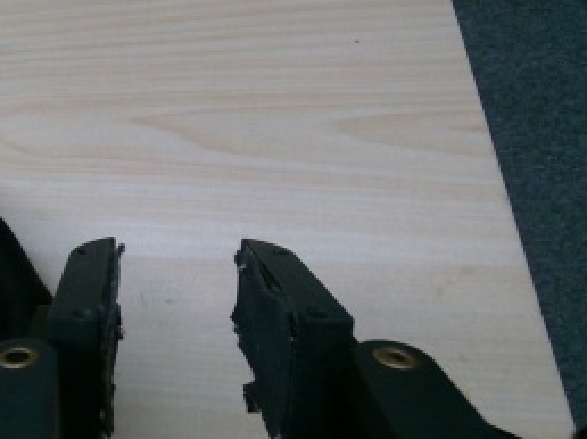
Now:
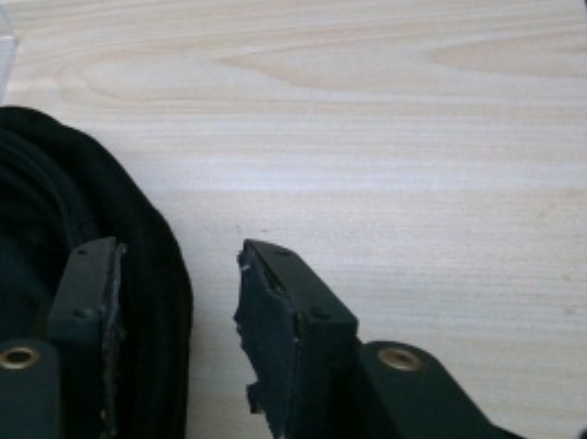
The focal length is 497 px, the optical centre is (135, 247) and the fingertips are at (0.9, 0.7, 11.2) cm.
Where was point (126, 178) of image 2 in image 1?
[16, 246]
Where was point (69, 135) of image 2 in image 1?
out of view
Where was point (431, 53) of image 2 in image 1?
[338, 123]
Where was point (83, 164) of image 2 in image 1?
out of view
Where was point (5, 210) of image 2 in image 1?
out of view
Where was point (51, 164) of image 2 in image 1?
out of view
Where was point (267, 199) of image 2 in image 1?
[173, 267]
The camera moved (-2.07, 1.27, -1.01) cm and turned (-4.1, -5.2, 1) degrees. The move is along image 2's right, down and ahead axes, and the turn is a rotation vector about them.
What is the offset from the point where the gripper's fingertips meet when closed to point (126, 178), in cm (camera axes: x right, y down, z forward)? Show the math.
In image 1: (16, 246)
Lens distortion: small
Without the rotation = (16, 246) rotated by (4.1, 5.2, -1) degrees = (62, 212)
Parallax in x = 62 - 126 = -64 px
Pixels from centre = 62 - 135 = -73 px
Depth = (focal length * move right - pixels from centre * move ahead) / parallax = (497 * (-2.07) - (-73) * (-1.01)) / (-64) = (-1028.79 - 73.73) / (-64) = -1102.52 / (-64) = 17.2 cm
Right of the camera = (x - centre x) * depth / focal length = (126 - 135) * 17.2 / 497 = -0.3 cm
Down from the camera = (y - centre y) * depth / focal length = (178 - 247) * 17.2 / 497 = -2.4 cm
From the fingertips = (right, down, depth) - fingertips = (-0.3, -2.4, 17.2) - (0.9, 0.7, 11.2) = (-1.2, -3.1, 6.0) cm
Between the fingers? no
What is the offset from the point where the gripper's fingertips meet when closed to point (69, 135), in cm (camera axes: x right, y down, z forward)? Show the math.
In image 1: out of view, so can't triangulate
Estimated depth ~ 18.2 cm
Right of the camera = (x - centre x) * depth / focal length = (69 - 135) * 18.2 / 497 = -2.4 cm
Down from the camera = (y - centre y) * depth / focal length = (135 - 247) * 18.2 / 497 = -4.1 cm
From the fingertips = (right, down, depth) - fingertips = (-2.4, -4.1, 18.2) - (0.9, 0.7, 11.2) = (-3.3, -4.8, 7.0) cm
Between the fingers? no
